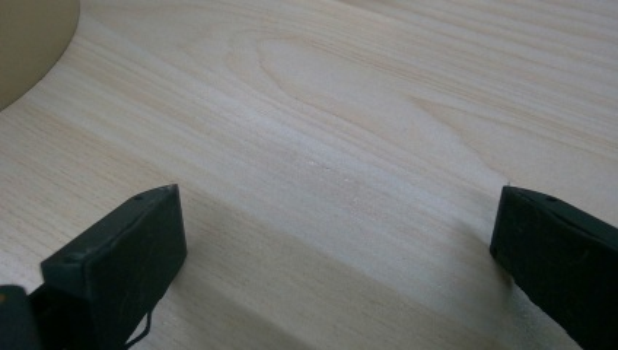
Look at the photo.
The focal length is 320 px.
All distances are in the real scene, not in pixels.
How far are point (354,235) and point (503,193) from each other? 4.3 cm
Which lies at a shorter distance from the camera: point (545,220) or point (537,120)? Point (545,220)
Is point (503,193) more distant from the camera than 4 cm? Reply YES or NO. YES
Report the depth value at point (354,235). 10.0 cm
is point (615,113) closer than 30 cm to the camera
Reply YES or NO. YES
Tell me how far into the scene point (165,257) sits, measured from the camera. 7.5 cm
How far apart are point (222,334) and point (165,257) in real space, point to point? 2.9 cm
